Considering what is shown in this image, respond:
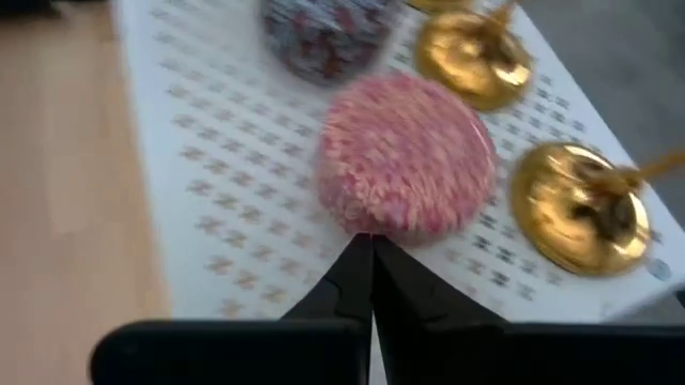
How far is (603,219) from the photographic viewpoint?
0.15 metres

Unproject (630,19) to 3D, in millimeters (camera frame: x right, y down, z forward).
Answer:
(1718, -1019, 2031)

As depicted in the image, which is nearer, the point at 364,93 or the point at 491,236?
the point at 364,93

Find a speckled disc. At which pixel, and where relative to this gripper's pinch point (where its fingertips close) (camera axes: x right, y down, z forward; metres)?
[333,31], offset (-0.013, -0.084, 0.032)

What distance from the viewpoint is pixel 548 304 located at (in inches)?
5.44

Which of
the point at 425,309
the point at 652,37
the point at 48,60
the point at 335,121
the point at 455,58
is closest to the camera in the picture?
the point at 425,309

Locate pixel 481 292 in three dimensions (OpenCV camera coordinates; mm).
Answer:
(55, 39, 136)

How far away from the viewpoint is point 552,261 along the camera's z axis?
145mm

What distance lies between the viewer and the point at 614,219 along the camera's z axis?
0.487 feet

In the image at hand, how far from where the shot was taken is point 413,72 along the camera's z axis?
0.17 meters

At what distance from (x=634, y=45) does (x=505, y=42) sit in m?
2.48

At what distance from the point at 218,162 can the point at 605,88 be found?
2.21 m

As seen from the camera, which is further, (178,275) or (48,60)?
(48,60)

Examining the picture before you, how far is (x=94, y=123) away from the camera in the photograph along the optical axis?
29.9 centimetres

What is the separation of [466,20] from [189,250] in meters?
0.17

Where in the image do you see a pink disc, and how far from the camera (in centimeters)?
(407, 155), 11.8 centimeters

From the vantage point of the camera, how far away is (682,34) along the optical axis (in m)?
2.05

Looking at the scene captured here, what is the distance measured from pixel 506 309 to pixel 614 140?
119 mm

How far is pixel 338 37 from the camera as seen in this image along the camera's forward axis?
14.3 cm
